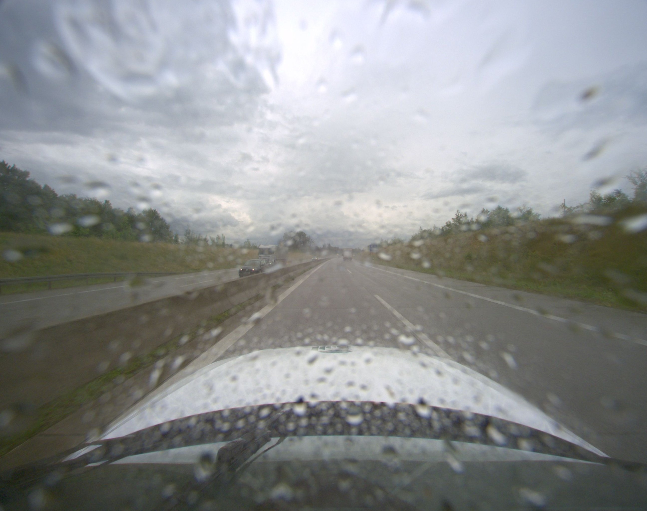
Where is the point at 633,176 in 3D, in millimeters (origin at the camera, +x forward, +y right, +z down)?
(17167, 21642, -5436)

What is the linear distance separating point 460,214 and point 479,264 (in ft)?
69.5

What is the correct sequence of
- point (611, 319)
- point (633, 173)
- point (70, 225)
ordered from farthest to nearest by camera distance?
1. point (70, 225)
2. point (633, 173)
3. point (611, 319)

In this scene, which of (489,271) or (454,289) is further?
(489,271)

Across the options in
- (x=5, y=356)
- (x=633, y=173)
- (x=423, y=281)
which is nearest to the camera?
(x=5, y=356)

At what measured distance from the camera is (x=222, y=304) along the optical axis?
675 cm

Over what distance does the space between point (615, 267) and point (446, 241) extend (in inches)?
1002

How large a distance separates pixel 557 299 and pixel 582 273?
20.1 ft

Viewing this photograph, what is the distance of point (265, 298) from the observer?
30.4ft

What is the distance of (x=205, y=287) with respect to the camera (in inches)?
243

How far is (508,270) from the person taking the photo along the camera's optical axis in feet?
55.1

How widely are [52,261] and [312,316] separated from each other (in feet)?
77.3

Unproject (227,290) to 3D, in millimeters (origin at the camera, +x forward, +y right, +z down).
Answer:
(7183, -2988, 1063)

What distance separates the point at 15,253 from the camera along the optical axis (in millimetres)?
16753

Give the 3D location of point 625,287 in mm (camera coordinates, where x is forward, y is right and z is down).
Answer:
(9871, 12120, 1326)

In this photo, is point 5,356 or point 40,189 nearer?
point 5,356

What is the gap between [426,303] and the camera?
7.62 meters

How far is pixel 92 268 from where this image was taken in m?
20.0

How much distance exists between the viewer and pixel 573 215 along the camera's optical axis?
1769cm

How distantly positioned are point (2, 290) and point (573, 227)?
117 feet

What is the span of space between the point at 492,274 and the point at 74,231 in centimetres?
3843

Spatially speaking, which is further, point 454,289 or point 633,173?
point 633,173

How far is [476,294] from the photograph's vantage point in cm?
942
